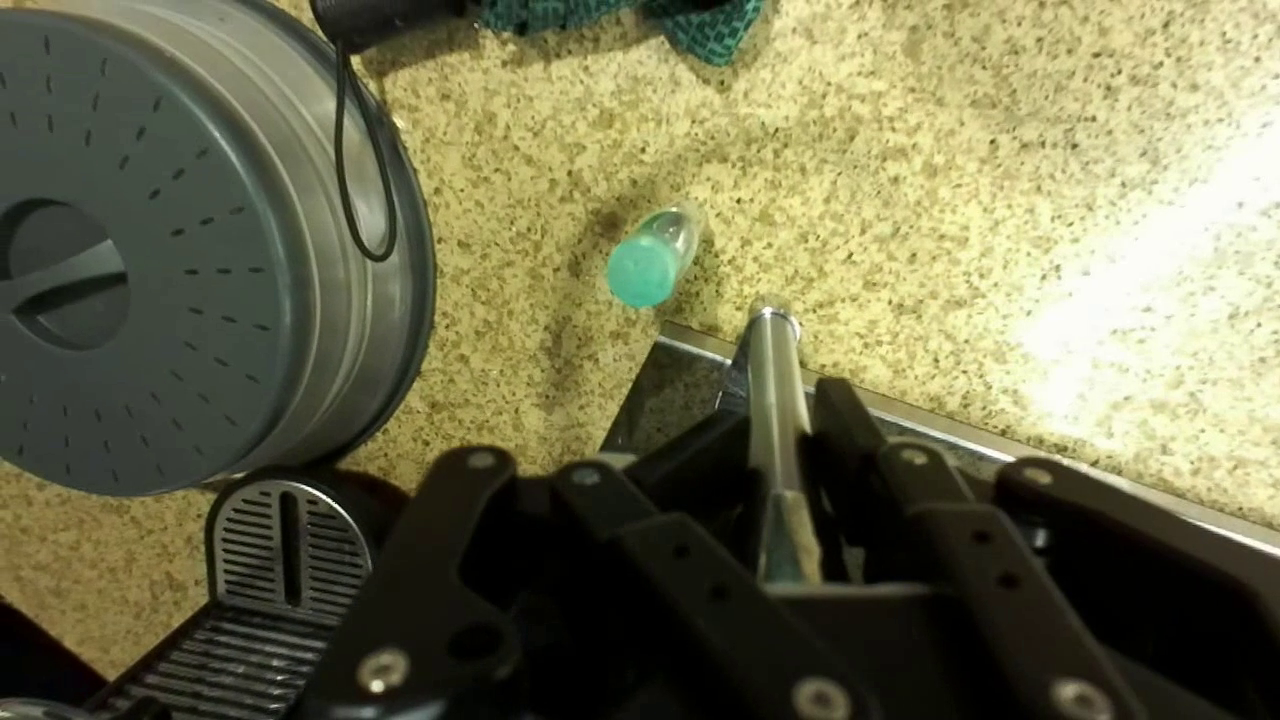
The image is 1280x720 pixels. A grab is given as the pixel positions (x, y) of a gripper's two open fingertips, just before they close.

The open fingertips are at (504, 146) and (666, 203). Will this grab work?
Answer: No

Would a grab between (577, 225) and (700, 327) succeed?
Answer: Yes

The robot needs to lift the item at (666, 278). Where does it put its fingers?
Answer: [[605, 220], [711, 279]]

